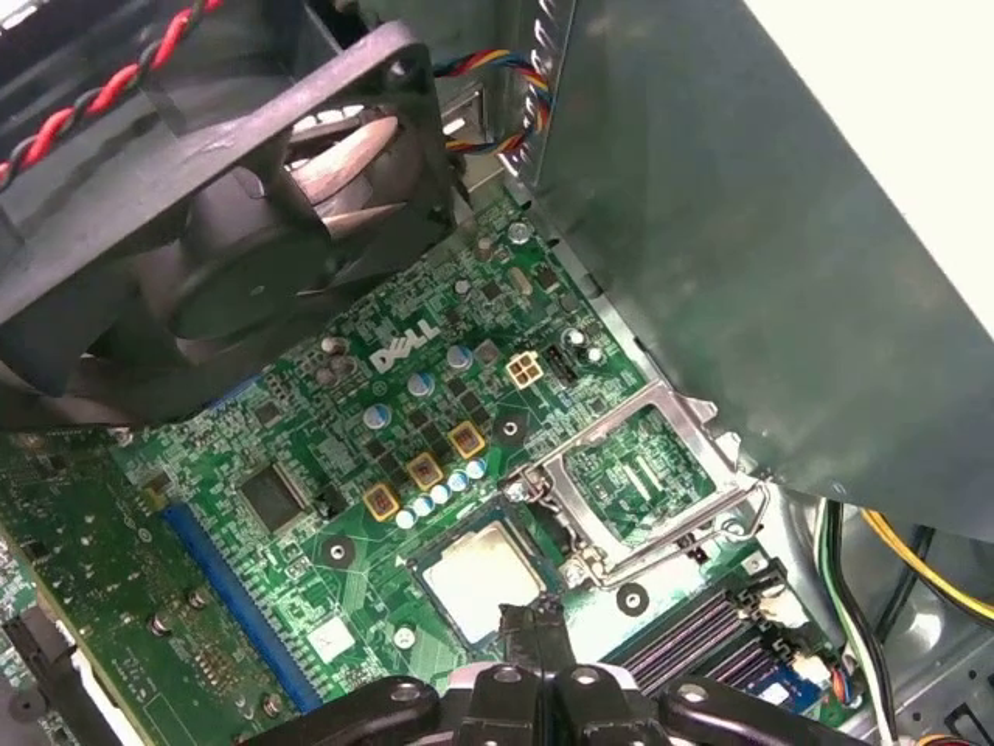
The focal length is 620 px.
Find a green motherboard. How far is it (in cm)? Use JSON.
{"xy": [344, 481], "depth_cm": 21.8}
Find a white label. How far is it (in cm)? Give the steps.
Position in the image: (412, 341)
Edge pixels: (374, 366), (431, 326)
Apparent size = sqrt((431 - 374)^2 + (366 - 326)^2) = 70 px
Actual size: about 2.5 cm
Distance from the camera = focal length * actual size / apparent size = 620 * 2.5 / 70 = 22.1 cm
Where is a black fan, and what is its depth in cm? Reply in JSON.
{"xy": [171, 252], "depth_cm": 10.5}
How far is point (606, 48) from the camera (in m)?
0.120
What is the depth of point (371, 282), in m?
0.173
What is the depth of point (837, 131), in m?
0.082
